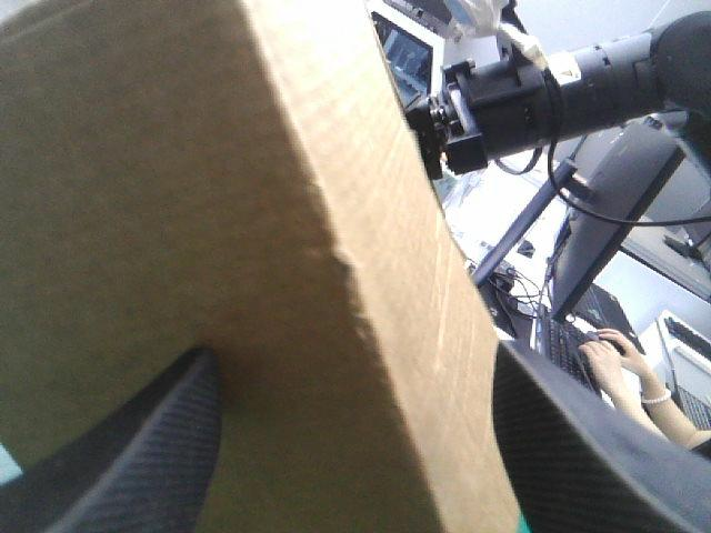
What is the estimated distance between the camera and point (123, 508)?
0.073 m

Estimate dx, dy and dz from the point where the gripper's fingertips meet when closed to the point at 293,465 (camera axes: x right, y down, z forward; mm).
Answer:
(-14, 20, 4)

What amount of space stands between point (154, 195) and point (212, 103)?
0.071 feet

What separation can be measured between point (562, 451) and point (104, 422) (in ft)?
0.233

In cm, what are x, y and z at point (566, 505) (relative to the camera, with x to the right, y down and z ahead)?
(3.3, 4.1, 8.6)

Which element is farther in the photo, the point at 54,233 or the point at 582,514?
the point at 54,233

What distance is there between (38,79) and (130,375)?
6.3 cm

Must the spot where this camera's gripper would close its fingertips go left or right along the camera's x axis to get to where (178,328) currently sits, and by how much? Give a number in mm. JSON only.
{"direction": "left", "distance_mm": 38}

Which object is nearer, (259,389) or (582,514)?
(582,514)

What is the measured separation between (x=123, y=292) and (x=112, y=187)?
23mm

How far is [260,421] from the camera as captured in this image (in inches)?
4.77

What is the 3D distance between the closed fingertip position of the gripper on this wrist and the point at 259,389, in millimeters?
21

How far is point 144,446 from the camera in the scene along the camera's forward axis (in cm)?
8.1

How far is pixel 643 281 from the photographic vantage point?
5.920 feet

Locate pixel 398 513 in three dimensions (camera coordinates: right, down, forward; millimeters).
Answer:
(11, 61, 124)

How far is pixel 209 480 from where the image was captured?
0.111 meters

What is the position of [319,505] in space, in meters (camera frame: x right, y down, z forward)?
(-0.007, 0.061, 0.127)

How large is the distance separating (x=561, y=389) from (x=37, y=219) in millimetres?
103

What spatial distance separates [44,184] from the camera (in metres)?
0.107

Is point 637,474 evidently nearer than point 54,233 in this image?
Yes

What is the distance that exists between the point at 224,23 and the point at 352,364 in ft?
0.224

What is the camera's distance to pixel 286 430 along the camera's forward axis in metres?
0.121

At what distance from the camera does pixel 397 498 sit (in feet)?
0.402

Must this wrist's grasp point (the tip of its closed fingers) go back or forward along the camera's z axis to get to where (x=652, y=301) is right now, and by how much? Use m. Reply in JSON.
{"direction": "forward", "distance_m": 1.704}

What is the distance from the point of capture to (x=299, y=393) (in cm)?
11.7
